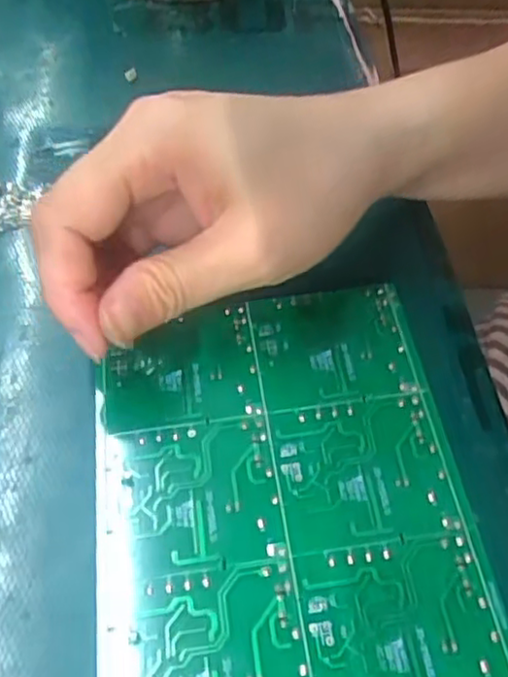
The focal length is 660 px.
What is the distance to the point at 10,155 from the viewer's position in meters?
0.289

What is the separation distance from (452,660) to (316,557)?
4.3cm

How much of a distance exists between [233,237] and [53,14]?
0.222 m

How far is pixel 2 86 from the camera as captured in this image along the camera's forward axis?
0.311 m

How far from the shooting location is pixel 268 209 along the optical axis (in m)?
0.192

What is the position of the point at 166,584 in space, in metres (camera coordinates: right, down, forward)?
(-0.024, 0.068, 0.184)

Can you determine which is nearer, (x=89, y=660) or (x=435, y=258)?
(x=89, y=660)

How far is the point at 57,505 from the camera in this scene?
201mm

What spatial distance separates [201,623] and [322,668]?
0.110 ft

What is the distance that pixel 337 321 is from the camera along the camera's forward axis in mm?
235

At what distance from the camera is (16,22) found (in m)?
0.333

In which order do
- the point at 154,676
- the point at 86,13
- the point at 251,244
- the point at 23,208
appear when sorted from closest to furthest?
the point at 154,676
the point at 251,244
the point at 23,208
the point at 86,13

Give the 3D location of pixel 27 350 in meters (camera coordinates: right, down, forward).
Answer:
(-0.080, 0.004, 0.233)

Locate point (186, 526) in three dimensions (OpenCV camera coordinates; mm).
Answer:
(-19, 55, 193)

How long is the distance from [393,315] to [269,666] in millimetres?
121

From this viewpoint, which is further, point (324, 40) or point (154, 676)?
point (324, 40)

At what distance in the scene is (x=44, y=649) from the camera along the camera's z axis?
179mm

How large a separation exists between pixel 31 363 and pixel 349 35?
27.4 cm

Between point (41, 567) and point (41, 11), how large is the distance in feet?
0.933

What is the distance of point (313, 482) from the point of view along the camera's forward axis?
20.0cm

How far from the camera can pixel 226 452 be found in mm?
206

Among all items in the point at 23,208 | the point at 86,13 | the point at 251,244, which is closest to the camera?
the point at 251,244

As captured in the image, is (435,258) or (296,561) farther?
(435,258)
